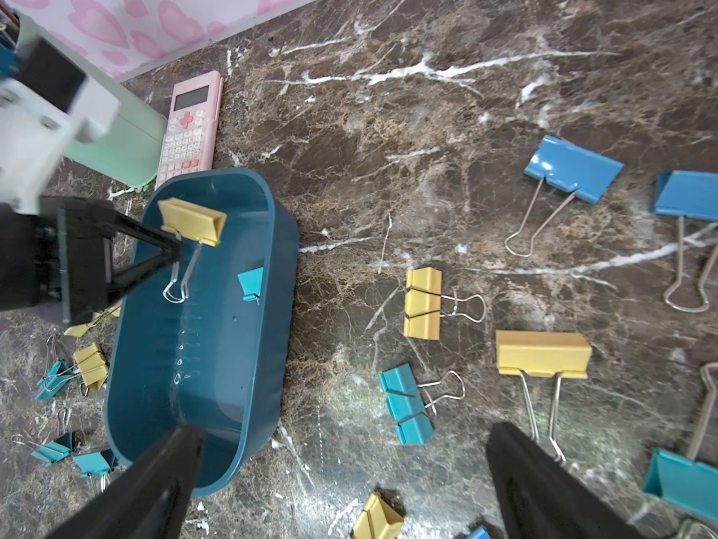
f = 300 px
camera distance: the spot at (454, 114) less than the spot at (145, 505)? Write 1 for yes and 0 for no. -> 0
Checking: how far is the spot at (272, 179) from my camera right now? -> It's about 327 mm away.
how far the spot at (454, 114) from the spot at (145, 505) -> roughly 302 mm
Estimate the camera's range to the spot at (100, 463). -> About 320 mm.
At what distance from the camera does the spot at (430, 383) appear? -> I'd estimate 240 mm.
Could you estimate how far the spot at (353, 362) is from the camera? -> I'd say 262 mm.
